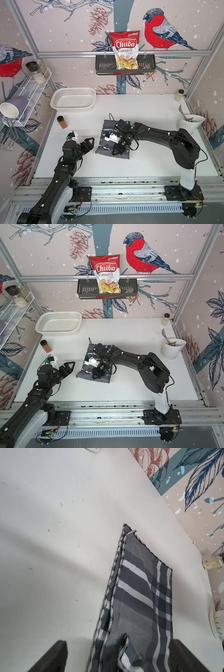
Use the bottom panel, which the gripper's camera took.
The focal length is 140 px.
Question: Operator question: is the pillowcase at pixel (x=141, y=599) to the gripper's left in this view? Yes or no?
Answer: No

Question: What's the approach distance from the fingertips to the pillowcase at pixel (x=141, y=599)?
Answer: 14.7 centimetres

